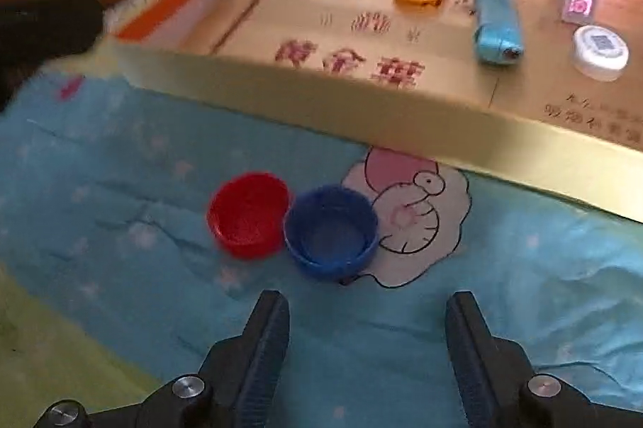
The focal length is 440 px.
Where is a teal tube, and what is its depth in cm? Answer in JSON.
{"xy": [496, 21], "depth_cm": 19.2}
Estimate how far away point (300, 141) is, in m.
0.18
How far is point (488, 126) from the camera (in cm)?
14.0
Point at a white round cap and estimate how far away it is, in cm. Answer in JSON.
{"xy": [599, 52], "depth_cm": 18.0}
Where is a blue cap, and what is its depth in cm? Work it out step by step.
Pixel: (331, 230)
Edge pixels: (331, 184), (331, 281)
Size in the image = 281 − 184 = 97 px
True size ≈ 3.2 cm
Depth = focal length × true size / size in the image = 440 × 3.2 / 97 = 14.5 cm
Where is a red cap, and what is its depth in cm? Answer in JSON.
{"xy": [248, 212], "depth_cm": 15.0}
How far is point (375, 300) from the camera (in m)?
0.13
